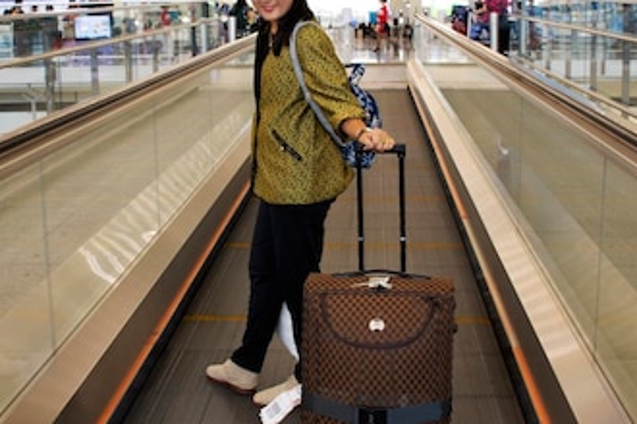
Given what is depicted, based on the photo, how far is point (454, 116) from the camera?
9.17m

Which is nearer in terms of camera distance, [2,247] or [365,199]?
[2,247]

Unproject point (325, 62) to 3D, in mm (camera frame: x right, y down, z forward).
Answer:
(23, -512, 3534)

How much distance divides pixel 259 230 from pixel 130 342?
743 mm

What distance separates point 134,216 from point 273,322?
1.34m

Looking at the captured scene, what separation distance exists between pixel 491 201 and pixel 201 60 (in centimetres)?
220

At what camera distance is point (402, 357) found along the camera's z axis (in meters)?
3.07

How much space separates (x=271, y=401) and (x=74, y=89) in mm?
7649

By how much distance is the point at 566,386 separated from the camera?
11.5 feet

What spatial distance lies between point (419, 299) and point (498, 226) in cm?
261

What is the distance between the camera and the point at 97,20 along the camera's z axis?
14.6 m

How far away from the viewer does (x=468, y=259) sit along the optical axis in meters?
6.09

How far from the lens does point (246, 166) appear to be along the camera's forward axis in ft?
26.3

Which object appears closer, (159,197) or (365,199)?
(159,197)

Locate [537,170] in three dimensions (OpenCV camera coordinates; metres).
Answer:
(1.06, -0.20, 5.08)

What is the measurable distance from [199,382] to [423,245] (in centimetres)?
241

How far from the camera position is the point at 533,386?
3957 millimetres

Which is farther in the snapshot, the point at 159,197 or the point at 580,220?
the point at 159,197

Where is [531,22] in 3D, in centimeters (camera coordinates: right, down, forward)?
(242, -216, 1176)

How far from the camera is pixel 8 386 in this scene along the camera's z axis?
3208mm

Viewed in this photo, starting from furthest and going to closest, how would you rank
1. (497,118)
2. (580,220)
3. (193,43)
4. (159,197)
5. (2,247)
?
(193,43)
(497,118)
(159,197)
(580,220)
(2,247)

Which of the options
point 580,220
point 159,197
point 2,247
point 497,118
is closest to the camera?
point 2,247

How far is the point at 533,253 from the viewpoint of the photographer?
4907 millimetres
